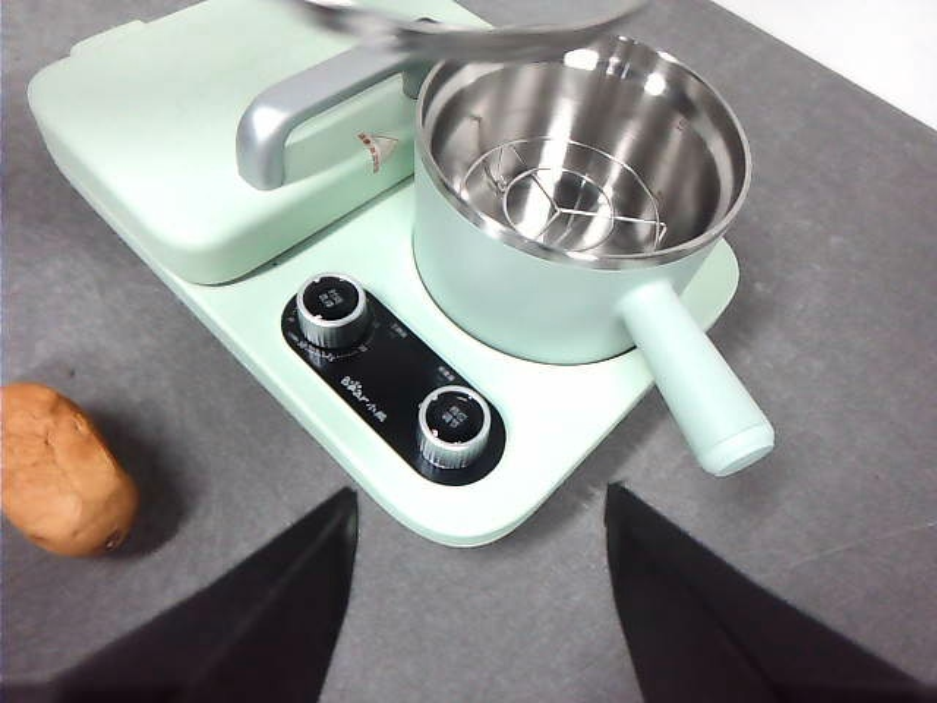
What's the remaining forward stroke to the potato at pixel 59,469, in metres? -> 0.151 m
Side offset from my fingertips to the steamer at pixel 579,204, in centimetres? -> Right 5.5 cm
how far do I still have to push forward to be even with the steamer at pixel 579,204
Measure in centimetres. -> 26.7 cm
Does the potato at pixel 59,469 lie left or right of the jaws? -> Left
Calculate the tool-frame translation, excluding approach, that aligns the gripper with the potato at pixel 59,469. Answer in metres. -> Left 0.187 m, then down 0.084 m
